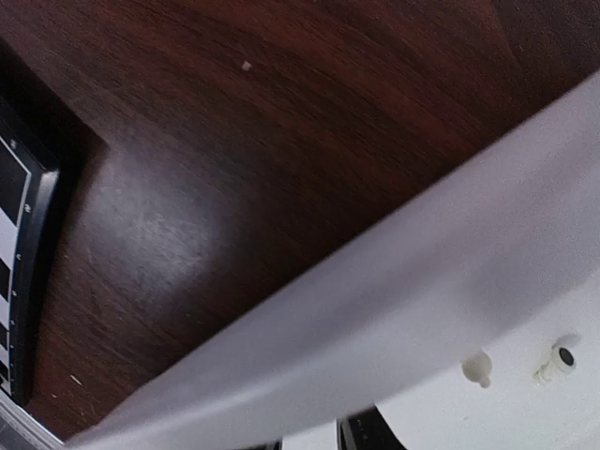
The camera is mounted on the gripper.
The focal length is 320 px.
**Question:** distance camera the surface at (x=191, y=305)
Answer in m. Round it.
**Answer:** About 0.12 meters.

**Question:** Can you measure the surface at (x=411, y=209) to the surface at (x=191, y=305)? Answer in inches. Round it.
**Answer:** About 4 inches.

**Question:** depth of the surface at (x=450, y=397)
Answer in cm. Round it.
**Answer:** About 13 centimeters.

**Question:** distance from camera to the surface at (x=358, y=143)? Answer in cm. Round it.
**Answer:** About 10 centimeters.

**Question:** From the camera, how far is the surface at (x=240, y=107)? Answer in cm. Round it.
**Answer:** About 10 centimeters.

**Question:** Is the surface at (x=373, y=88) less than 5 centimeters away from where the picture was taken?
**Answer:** No.

